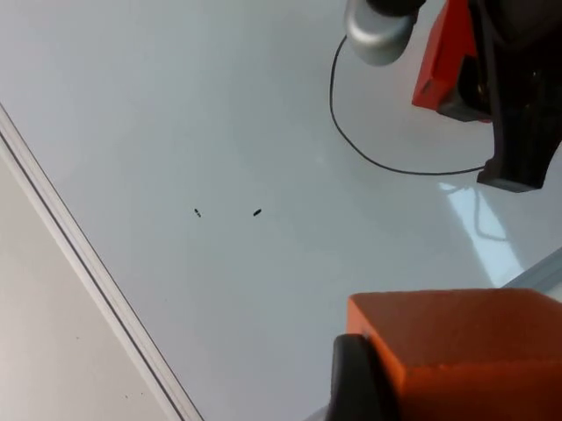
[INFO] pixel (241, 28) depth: 0.353 m
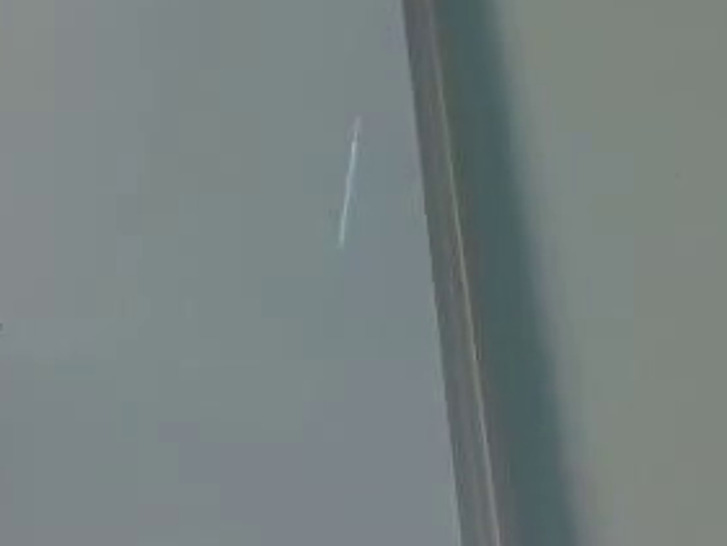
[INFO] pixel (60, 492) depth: 0.435 m
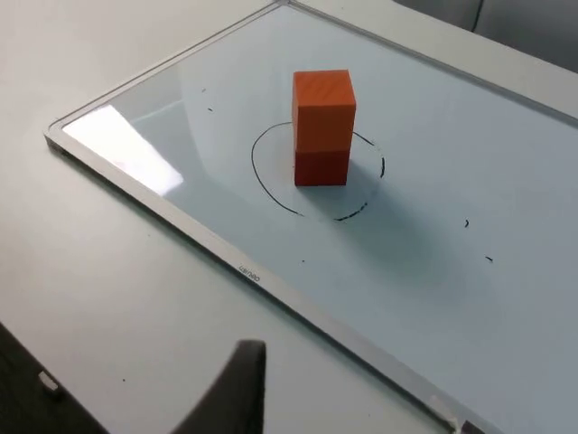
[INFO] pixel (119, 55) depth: 0.688 m
